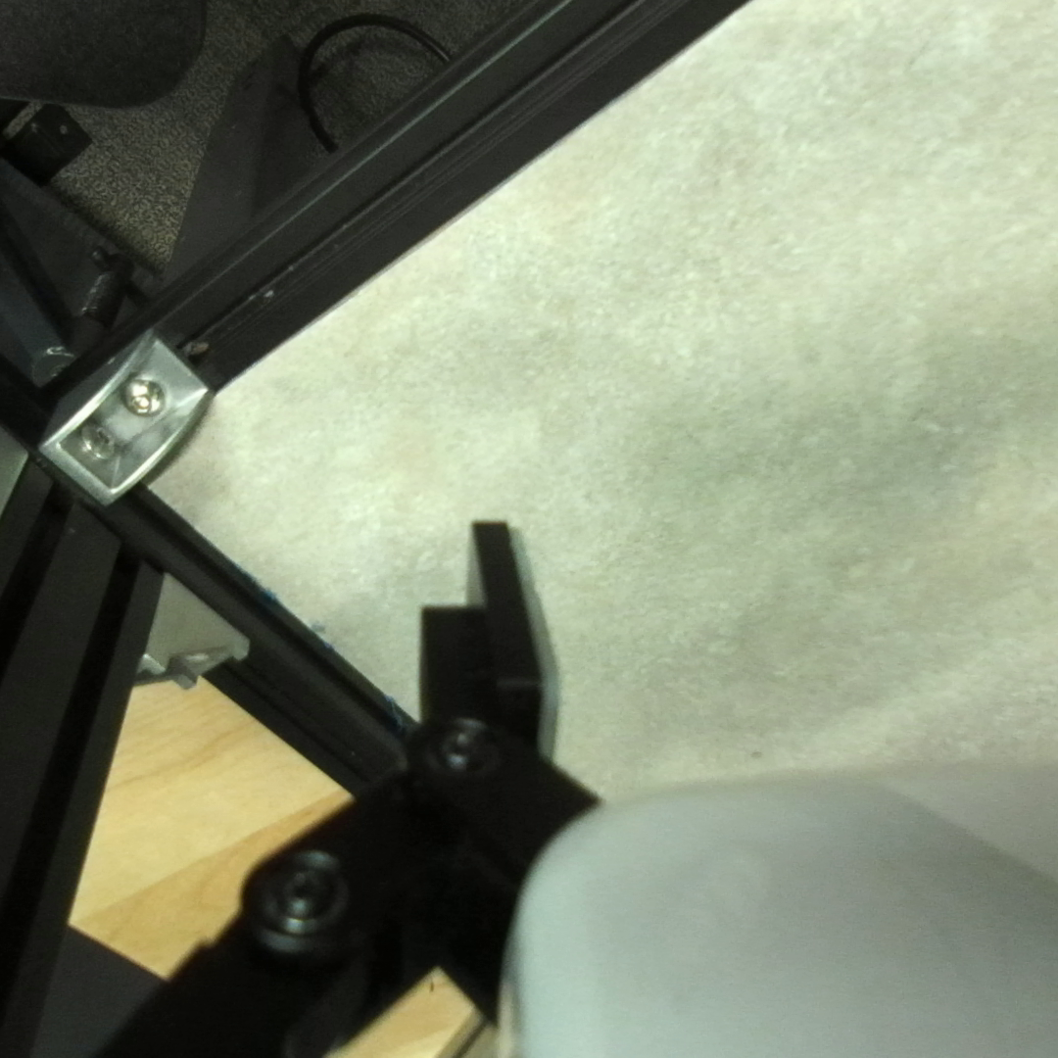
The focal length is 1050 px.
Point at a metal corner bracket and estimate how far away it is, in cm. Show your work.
Pixel: (126, 416)
Endpoints: (71, 480), (182, 359)
Apparent size = sqrt((182 - 71)^2 + (480 - 359)^2) = 164 px
True size: about 3.5 cm
Depth = focal length * true size / apparent size = 1050 * 3.5 / 164 = 22.4 cm
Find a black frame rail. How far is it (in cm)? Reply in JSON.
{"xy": [457, 176], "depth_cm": 20.2}
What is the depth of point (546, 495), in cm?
24.9
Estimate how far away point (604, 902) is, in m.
0.073
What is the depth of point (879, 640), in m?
0.279
